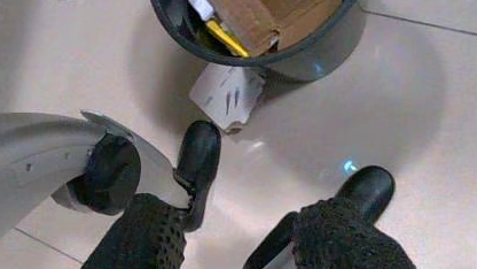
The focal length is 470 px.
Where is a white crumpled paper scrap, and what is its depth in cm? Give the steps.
Location: (226, 93)
Edges: (198, 76), (253, 109)
Size in the image = sqrt((253 - 198)^2 + (109 - 76)^2) = 64 px
Real size ≈ 9.7 cm
Distance = focal length * real size / size in the image = 470 * 9.7 / 64 = 71.2 cm
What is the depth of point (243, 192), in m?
0.710
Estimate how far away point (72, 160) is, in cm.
38.6
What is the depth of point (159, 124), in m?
0.756
